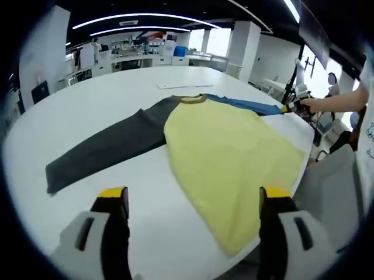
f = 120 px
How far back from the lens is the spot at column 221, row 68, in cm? approx. 248 cm
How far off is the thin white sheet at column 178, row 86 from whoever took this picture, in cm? approx. 54 cm
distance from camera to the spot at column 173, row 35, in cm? approx. 386 cm
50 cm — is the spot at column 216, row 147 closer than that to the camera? yes
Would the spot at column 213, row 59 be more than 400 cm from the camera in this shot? no
